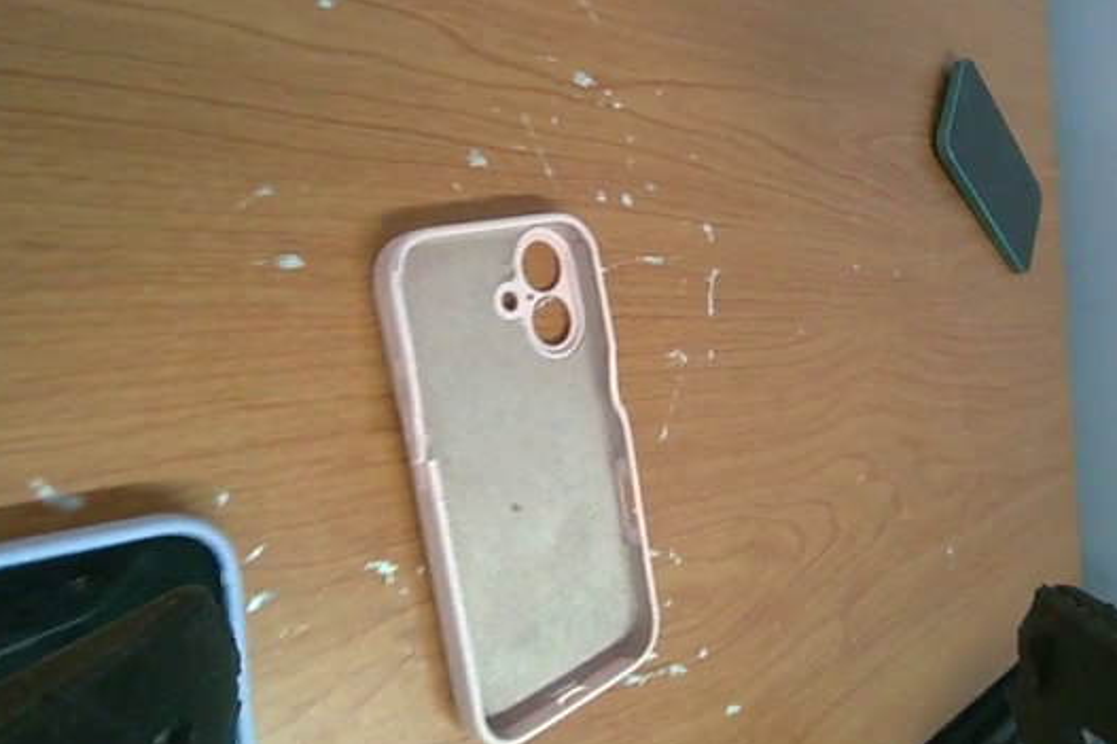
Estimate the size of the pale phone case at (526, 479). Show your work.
Real span ≈ 15.3 cm
Edge pixels: (477, 223), (571, 710)
Apparent span = √((571 - 477)² + (710 - 223)²) = 496 px
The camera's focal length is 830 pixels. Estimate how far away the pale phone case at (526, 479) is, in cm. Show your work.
Distance = focal length × real span / apparent span = 830 × 15.3 / 496 = 25.6 cm
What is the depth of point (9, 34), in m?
0.17
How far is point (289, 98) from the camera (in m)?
0.21
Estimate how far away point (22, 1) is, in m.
0.17
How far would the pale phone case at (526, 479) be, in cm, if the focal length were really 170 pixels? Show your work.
Distance = focal length × real span / apparent span = 170 × 15.3 / 496 = 5.2 cm
